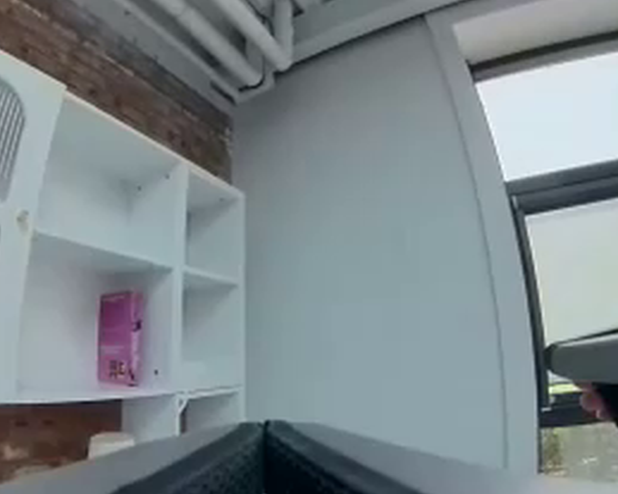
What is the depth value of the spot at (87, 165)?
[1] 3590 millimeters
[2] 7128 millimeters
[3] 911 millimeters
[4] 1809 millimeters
3

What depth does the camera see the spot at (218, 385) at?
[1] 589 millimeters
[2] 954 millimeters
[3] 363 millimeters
2

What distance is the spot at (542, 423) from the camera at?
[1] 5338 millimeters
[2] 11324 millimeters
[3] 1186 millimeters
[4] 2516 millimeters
3

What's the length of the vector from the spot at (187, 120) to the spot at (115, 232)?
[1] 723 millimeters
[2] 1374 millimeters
1

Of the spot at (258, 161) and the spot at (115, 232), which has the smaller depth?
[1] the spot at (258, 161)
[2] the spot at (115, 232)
2

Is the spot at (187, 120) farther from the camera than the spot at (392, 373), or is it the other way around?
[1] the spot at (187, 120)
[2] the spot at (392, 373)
1

